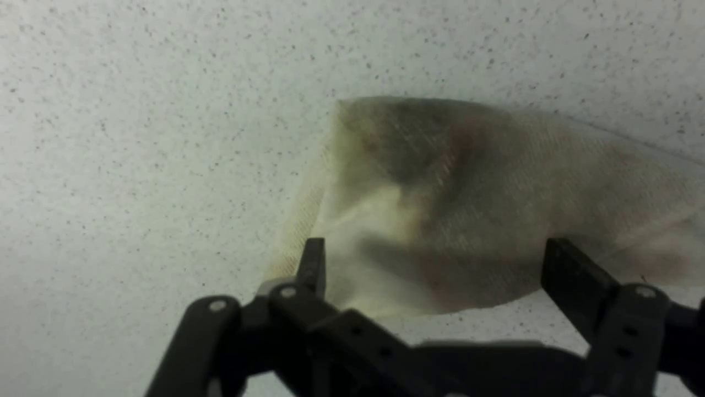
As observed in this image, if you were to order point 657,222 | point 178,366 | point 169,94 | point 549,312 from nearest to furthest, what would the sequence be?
point 178,366 < point 657,222 < point 169,94 < point 549,312

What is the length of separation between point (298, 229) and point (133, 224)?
10.9cm

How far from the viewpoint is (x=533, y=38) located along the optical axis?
0.17 metres

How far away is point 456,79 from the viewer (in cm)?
18.4

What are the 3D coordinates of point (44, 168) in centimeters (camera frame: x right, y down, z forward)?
(-18.3, -1.8, 24.0)

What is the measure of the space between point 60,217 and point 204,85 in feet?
0.46

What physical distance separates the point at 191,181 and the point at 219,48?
0.252 feet

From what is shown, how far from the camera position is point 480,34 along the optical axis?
175 millimetres

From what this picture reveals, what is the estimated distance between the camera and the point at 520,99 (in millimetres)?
185

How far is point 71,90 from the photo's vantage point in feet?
0.70

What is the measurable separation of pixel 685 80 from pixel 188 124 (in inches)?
9.16

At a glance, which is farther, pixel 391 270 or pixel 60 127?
pixel 60 127

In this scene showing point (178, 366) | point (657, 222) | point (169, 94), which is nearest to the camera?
point (178, 366)

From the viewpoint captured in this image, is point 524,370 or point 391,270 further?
point 391,270

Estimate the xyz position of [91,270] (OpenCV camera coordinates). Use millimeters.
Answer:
(-178, 48, 274)

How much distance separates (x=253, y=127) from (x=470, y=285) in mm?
134

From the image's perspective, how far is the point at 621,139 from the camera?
0.567ft

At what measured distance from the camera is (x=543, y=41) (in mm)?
173

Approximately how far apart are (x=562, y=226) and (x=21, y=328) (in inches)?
15.18

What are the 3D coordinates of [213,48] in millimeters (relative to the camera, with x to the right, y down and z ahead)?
(-67, -72, 193)

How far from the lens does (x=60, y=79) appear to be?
21.2cm

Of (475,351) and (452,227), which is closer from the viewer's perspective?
(475,351)

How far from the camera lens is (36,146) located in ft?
0.77
